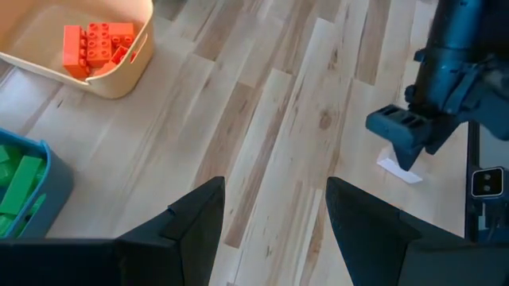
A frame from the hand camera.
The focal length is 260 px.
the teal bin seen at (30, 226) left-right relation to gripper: left
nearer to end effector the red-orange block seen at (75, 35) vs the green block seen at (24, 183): green block
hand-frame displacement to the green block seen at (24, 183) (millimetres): left 270 / down 81 / forward 155
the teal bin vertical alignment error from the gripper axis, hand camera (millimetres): down 113
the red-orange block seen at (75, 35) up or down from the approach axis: up
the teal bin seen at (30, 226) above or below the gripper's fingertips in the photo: below
